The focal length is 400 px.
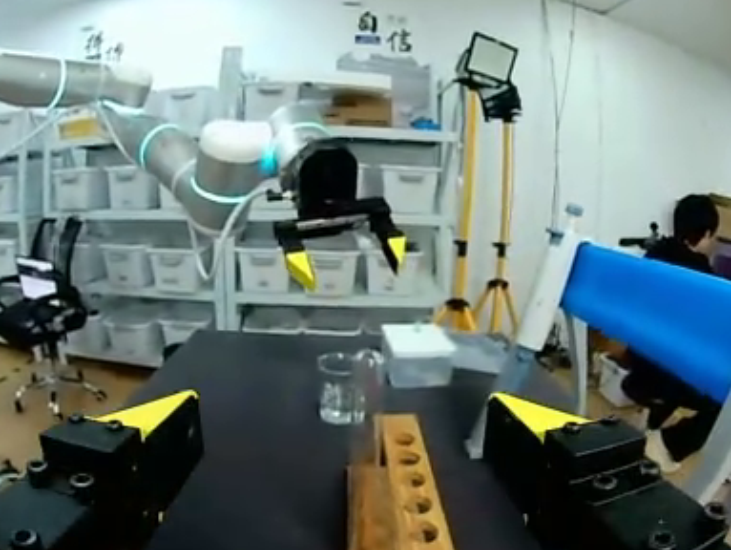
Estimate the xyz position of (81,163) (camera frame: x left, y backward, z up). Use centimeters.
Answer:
(193.3, -217.1, 74.5)

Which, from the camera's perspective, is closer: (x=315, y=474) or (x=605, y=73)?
(x=315, y=474)

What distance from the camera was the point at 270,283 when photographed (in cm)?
198.7

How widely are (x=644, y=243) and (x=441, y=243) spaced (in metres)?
1.304

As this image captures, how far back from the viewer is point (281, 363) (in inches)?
27.54

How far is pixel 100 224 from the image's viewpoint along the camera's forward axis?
7.354 ft

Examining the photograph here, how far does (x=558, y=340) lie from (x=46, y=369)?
3.426 metres

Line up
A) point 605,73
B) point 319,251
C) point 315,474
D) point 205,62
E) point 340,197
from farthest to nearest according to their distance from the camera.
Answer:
point 605,73 → point 205,62 → point 319,251 → point 340,197 → point 315,474

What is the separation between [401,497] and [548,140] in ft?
8.857

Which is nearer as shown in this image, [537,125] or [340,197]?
[340,197]

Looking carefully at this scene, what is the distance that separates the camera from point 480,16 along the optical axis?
7.352 ft

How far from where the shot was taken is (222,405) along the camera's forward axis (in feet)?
1.760

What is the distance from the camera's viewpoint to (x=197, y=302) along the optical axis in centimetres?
229.2

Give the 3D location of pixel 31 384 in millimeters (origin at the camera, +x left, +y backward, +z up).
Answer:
(1771, -1547, -619)

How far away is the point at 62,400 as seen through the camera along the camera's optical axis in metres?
1.618

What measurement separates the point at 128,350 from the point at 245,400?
72.34 inches

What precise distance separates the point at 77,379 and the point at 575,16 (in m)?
4.044

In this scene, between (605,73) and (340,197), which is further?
(605,73)

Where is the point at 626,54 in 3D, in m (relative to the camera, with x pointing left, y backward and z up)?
(-2.106, -2.338, 1.701)

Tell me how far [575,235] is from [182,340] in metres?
2.113

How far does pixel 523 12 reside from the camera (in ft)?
7.360

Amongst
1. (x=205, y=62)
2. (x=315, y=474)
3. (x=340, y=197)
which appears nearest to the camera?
(x=315, y=474)

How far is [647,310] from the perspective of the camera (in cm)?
24.1
